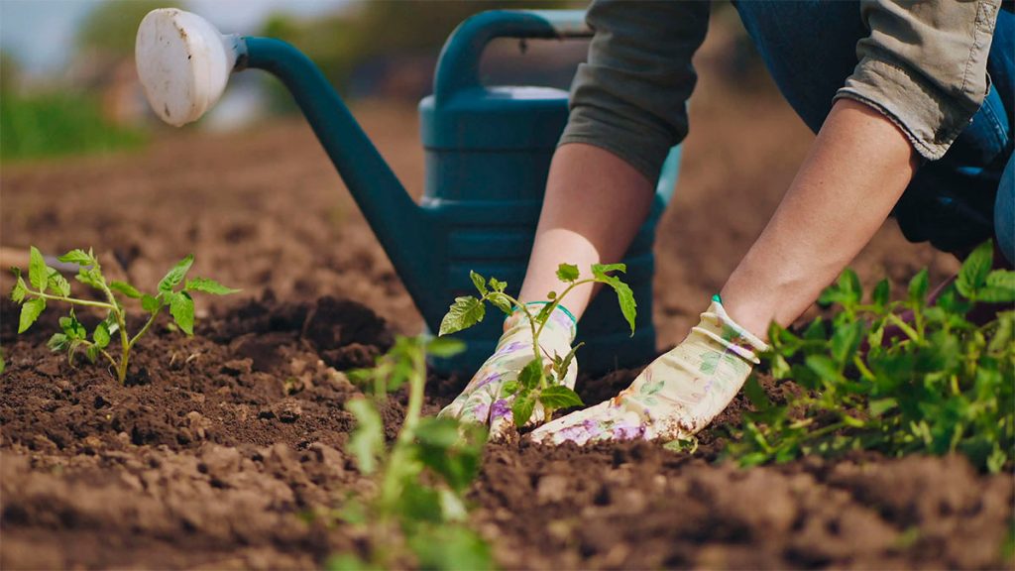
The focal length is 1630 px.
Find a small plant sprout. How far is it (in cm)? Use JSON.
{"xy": [413, 472], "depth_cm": 111.4}
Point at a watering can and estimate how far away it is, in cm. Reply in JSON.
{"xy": [457, 160], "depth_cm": 167.7}
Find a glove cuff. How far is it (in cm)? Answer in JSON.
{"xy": [729, 332], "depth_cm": 136.7}
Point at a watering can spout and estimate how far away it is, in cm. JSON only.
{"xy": [329, 117], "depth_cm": 163.7}
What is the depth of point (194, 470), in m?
1.26
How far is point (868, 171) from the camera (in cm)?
133.2
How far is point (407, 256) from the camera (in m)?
1.68
